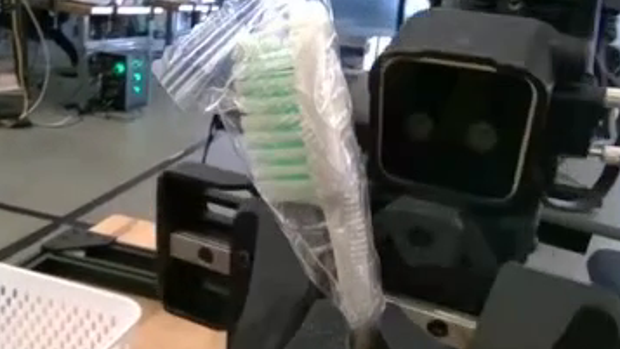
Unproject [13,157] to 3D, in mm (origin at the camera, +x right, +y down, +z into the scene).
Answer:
(-1804, -101, 3410)

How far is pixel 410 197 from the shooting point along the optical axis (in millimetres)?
169

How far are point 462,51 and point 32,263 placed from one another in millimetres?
561

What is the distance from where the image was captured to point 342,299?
101 millimetres

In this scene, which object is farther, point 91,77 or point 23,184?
point 91,77

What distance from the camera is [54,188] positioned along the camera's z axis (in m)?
3.05

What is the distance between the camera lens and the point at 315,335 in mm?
86

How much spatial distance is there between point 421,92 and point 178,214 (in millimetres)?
94

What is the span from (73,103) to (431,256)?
16.260 ft

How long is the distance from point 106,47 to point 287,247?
5.00 meters

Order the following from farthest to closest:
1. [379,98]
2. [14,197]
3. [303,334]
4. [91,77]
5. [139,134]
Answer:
[91,77]
[139,134]
[14,197]
[379,98]
[303,334]

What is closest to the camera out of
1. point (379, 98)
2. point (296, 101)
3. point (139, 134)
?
point (296, 101)

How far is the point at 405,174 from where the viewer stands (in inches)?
6.56

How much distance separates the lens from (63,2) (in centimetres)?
429.6

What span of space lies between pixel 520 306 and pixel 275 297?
6.0cm

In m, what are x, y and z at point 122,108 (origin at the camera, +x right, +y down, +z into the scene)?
(-1.590, -0.550, 4.820)

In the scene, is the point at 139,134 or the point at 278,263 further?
the point at 139,134

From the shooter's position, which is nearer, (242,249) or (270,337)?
(270,337)

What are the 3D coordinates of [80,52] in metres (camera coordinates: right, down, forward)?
(-1.882, -0.988, 4.693)

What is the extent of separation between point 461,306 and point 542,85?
6.4 cm

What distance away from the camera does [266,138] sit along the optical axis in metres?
0.11

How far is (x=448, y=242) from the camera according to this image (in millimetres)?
163

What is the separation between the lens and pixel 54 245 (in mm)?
618
